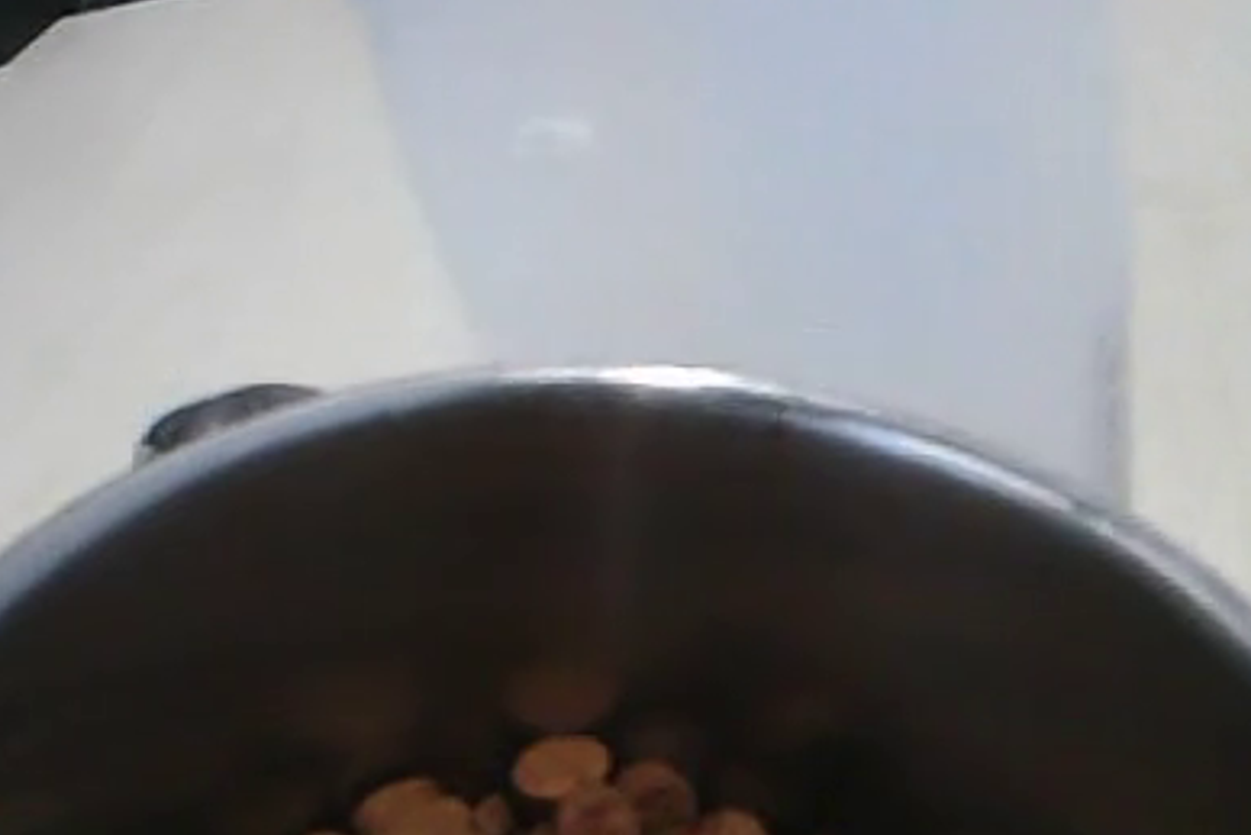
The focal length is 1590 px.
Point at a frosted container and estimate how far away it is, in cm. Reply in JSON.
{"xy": [743, 46], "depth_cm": 13.1}
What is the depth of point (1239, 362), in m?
0.249
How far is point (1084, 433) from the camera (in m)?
0.149
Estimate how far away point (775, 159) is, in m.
0.135
